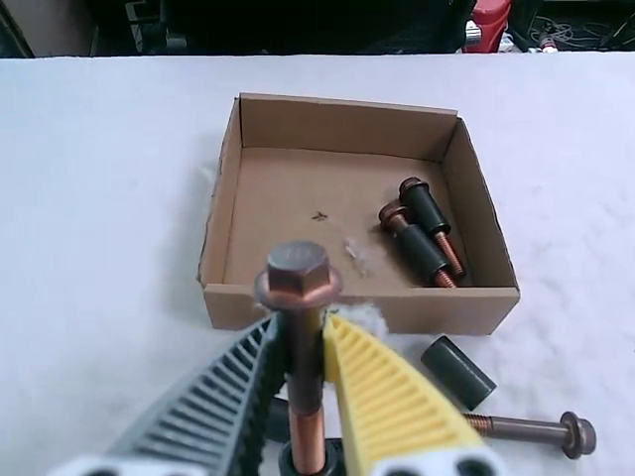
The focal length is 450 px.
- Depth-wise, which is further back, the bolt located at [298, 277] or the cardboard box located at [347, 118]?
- The cardboard box.
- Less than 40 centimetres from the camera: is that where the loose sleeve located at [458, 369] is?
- Yes.
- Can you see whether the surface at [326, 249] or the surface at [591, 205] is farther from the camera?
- The surface at [591, 205].
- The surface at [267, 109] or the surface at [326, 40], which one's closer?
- The surface at [267, 109].
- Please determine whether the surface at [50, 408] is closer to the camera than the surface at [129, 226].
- Yes.
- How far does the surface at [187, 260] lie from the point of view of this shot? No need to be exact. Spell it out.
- Twenty-seven centimetres.
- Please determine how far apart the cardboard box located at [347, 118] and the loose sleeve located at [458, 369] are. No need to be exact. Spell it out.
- Nineteen centimetres.
